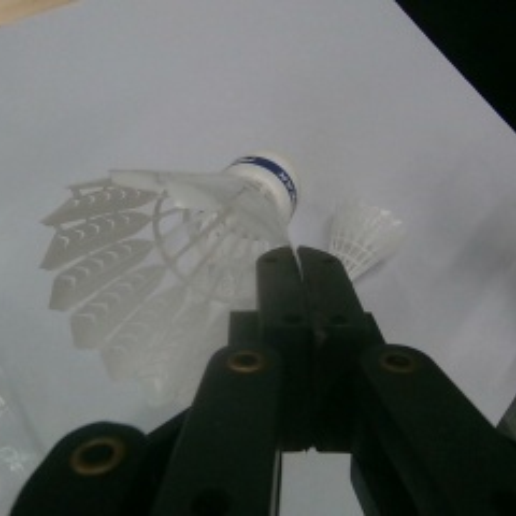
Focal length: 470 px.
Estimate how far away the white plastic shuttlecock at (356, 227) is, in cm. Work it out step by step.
Real span ≈ 5.3 cm
Edge pixels: (339, 206), (383, 259)
Apparent span = √((383 - 339)² + (259 - 206)²) = 69 px
Depth = focal length × real span / apparent span = 470 × 5.3 / 69 = 36.1 cm
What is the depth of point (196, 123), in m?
0.386
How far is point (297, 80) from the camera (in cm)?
44.2
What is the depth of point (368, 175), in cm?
43.2
